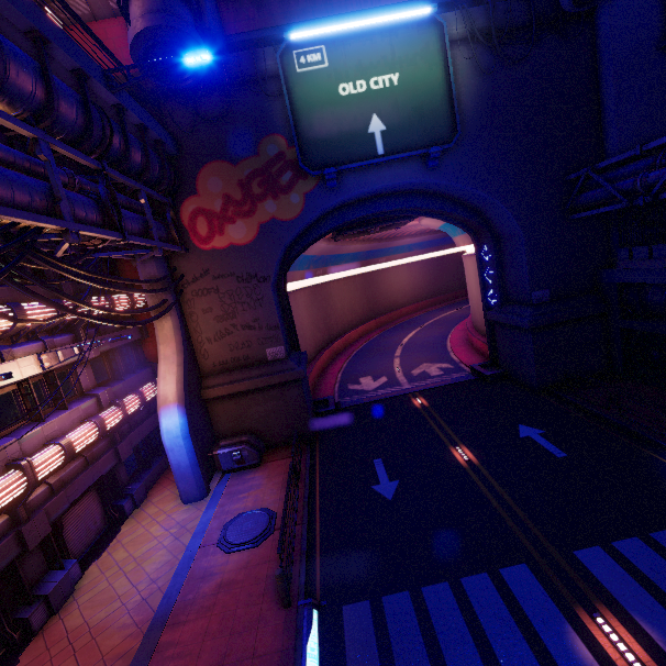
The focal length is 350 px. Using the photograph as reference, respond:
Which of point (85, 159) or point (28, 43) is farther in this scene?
point (85, 159)

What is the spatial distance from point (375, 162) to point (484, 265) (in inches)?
420

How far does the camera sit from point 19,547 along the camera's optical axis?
10.3m

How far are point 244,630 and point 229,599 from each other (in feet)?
4.01

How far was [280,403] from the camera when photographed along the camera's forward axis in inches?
723

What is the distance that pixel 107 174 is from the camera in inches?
448

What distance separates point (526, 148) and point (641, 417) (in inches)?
525

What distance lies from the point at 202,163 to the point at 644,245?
815 inches

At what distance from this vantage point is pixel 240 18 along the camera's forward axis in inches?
697

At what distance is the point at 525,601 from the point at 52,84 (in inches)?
661

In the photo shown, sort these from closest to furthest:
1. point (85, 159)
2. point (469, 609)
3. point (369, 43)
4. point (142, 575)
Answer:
point (469, 609) → point (85, 159) → point (142, 575) → point (369, 43)

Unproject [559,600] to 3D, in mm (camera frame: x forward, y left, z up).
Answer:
(8157, -5338, -6294)

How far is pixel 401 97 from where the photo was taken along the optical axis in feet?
52.9

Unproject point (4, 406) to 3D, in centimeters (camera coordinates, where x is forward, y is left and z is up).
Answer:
(1155, 1061, -237)

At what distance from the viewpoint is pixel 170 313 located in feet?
53.2

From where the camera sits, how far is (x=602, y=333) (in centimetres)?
1857

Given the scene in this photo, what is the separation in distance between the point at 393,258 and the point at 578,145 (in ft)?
112

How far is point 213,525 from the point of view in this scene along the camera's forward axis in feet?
43.9

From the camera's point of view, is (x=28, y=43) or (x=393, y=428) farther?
(x=393, y=428)

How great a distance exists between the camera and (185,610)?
391 inches

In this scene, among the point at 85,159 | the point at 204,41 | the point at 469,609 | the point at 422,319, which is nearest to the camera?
the point at 469,609

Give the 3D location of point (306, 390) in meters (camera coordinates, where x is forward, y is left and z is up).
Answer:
(19.47, 1.48, -3.20)

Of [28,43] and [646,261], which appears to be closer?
[28,43]
